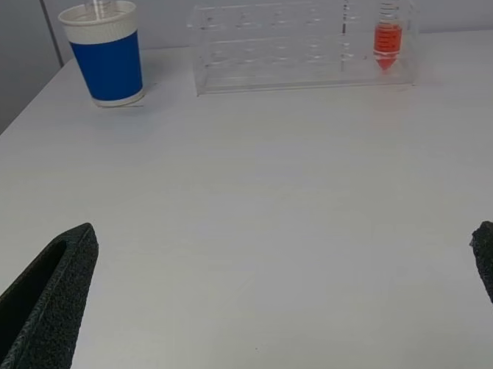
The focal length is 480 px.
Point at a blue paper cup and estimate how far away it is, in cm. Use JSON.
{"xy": [103, 37], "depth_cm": 46.9}
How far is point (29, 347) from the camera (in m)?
0.081
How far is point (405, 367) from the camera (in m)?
0.242
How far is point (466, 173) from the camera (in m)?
0.371
